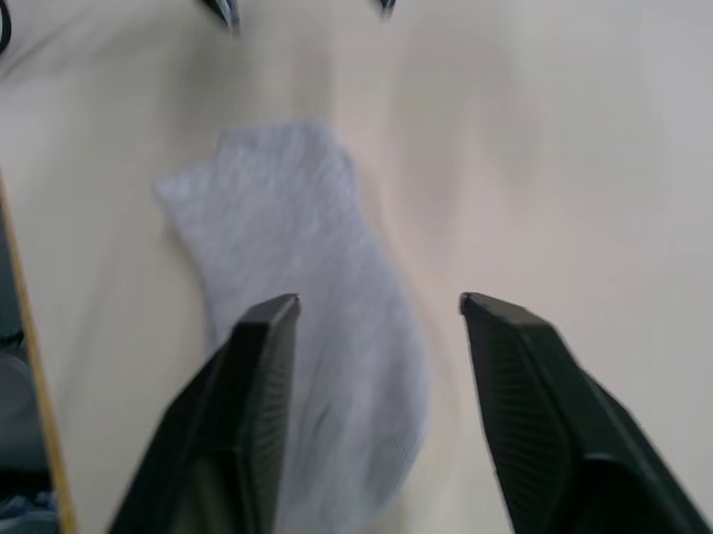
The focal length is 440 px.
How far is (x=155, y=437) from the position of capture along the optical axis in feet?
0.21

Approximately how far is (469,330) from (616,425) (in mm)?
41

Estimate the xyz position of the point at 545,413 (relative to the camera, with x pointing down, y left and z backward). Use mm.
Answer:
(22, -27, -62)

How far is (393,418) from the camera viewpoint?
0.503ft

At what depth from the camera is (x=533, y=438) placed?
0.07 m

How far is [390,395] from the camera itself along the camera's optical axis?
0.519 ft

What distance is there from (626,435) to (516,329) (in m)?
0.02

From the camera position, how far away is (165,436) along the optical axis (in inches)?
2.47

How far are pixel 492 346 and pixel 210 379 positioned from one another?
5.1 cm

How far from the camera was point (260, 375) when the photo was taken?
0.07m

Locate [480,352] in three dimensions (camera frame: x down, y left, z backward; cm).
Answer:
(1.8, -2.6, -9.0)

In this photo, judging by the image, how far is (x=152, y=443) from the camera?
0.204 ft

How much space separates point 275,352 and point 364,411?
90 mm

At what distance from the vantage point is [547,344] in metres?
0.07
